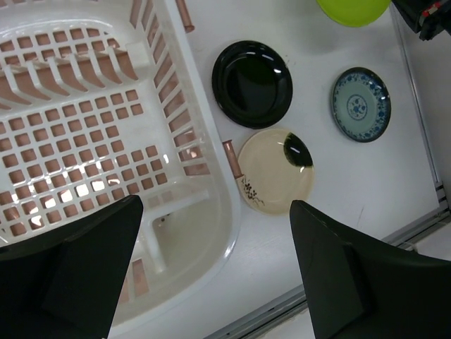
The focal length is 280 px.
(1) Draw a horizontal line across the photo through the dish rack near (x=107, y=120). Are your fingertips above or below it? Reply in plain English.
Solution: The fingertips appear below the dish rack near (x=107, y=120) in the photo.
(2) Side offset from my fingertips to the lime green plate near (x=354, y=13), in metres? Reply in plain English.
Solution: The lateral shift required before the jaws line up with the lime green plate near (x=354, y=13) is 0.187 m right.
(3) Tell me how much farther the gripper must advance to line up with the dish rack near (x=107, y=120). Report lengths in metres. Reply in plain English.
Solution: To be level with the dish rack near (x=107, y=120), the gripper must still advance 0.225 m.
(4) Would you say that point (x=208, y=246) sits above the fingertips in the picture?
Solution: No.
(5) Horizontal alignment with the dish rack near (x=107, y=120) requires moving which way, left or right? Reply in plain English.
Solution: For alignment with the dish rack near (x=107, y=120), the direction of travel is left.
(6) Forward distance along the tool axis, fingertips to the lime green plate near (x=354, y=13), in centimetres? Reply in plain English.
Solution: The fingertips would draw level with the lime green plate near (x=354, y=13) after a forward move of 34.0 cm.
